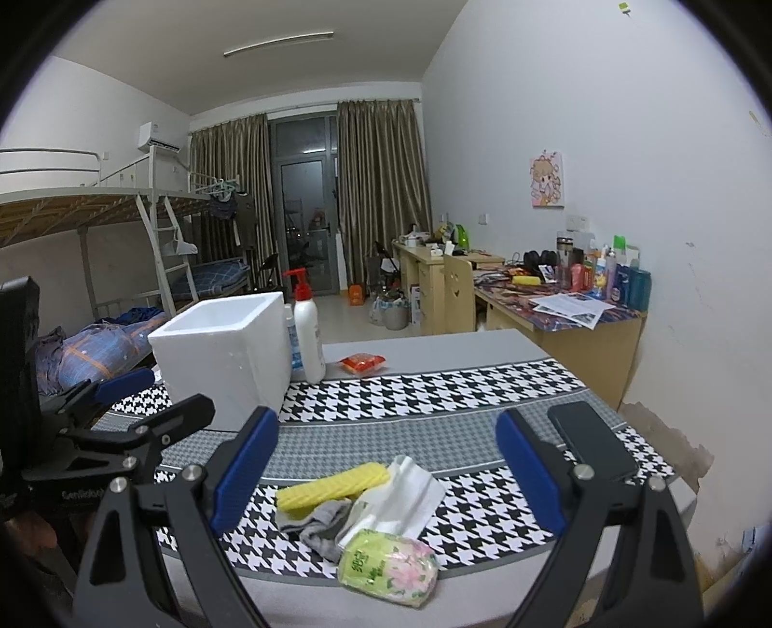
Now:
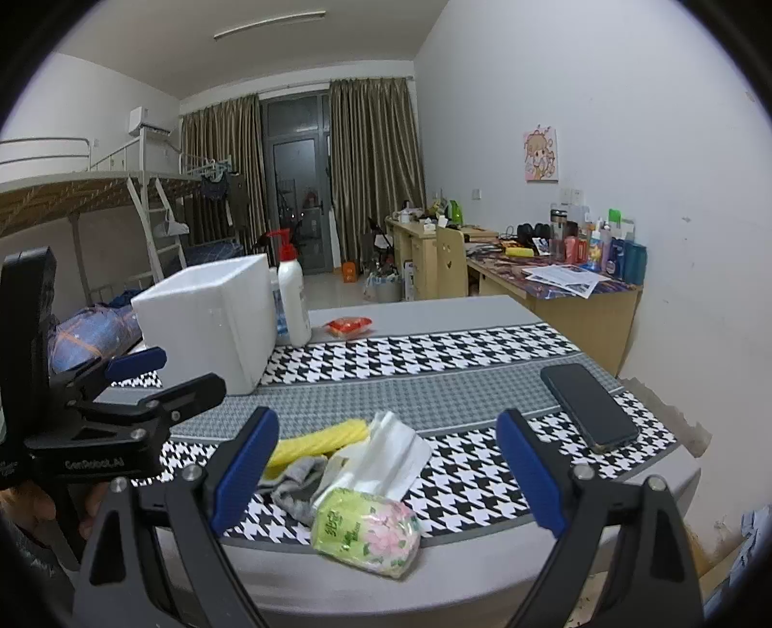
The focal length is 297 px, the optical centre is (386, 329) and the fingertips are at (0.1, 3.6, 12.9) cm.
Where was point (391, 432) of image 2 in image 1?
[409, 475]
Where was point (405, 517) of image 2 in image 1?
[424, 554]
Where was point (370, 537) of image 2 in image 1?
[394, 572]
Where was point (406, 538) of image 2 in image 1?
[426, 573]
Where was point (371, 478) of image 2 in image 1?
[391, 519]
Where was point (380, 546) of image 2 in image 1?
[402, 580]
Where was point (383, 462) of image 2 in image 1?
[402, 503]
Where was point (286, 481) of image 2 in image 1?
[313, 522]
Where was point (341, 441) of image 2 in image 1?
[363, 485]
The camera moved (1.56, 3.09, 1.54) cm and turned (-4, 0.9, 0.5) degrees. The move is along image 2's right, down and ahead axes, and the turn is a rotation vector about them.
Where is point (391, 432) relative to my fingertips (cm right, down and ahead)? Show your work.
In image 1: (409, 475)
Lens distortion: too large to triangulate
Estimated depth ~ 26.3 cm
Right of the camera ~ 0.4 cm
Down from the camera ~ 9.6 cm
From the fingertips = (right, down, depth) - fingertips = (0.4, 9.6, 26.3) - (0.1, 3.6, 12.9) = (0.3, 6.0, 13.4) cm
If I closed now, would that point be between the fingertips? no
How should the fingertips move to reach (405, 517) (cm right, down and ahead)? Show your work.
In image 1: (424, 554)
Lens distortion: too large to triangulate
Estimated depth ~ 17.7 cm
Right of the camera ~ 1.3 cm
Down from the camera ~ 13.1 cm
From the fingertips = (right, down, depth) - fingertips = (1.3, 13.1, 17.7) - (0.1, 3.6, 12.9) = (1.2, 9.5, 4.8) cm
If I closed now, would that point be between the fingertips? no
